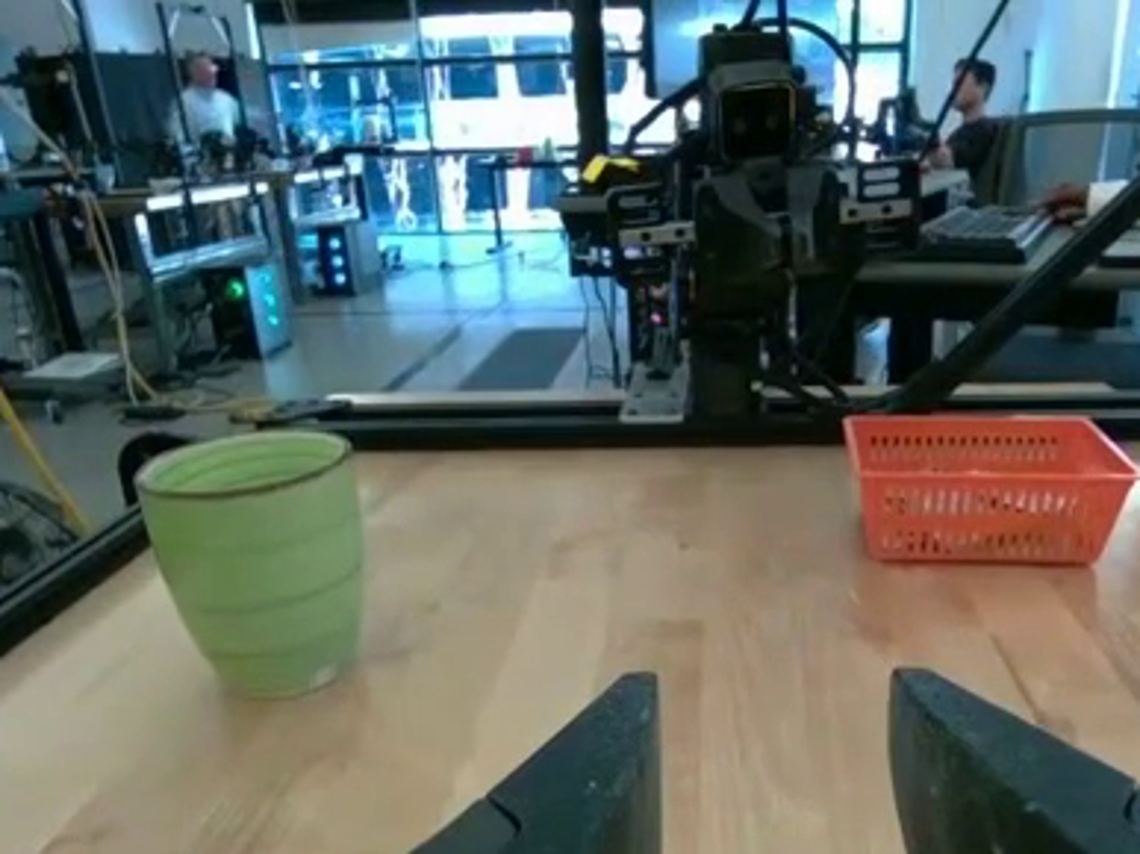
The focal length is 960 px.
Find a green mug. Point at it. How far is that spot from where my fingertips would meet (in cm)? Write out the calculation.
Where the fingertips would meet: pixel (767, 700), depth ≈ 11.0 cm
Green mug: pixel (248, 496), depth ≈ 37.7 cm
Ahead = object depth - fingertip depth = 37.7 - 11.0 = 26.7 cm
Right of the fingertips ≈ -18.1 cm
Down from the fingertips ≈ -3.4 cm
Total distance = √(ahead² + right² + down²) = √(26.7² + (-18.1)² + (-3.4)²) = 32.4 cm
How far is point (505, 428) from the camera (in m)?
0.756
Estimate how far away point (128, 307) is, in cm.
425.9
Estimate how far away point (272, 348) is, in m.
4.356
